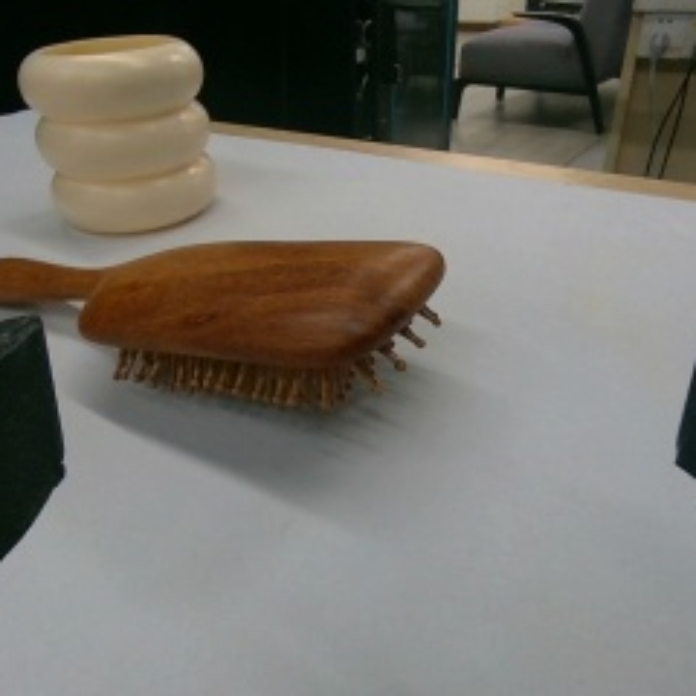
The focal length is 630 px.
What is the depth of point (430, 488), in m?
0.19
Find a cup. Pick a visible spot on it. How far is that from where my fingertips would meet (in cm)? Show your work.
Where the fingertips would meet: pixel (373, 384), depth ≈ 11.2 cm
Cup: pixel (117, 131), depth ≈ 34.4 cm
Ahead = object depth - fingertip depth = 34.4 - 11.2 = 23.2 cm
Right of the fingertips ≈ -12.2 cm
Down from the fingertips ≈ -12.4 cm
Total distance = √(ahead² + right² + down²) = √(23.2² + (-12.2)² + (-12.4)²) = 29.0 cm
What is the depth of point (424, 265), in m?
0.20
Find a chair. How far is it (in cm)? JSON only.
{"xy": [535, 47], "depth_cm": 306.0}
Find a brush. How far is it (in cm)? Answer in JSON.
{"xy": [271, 308], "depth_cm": 19.1}
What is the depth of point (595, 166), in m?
2.73
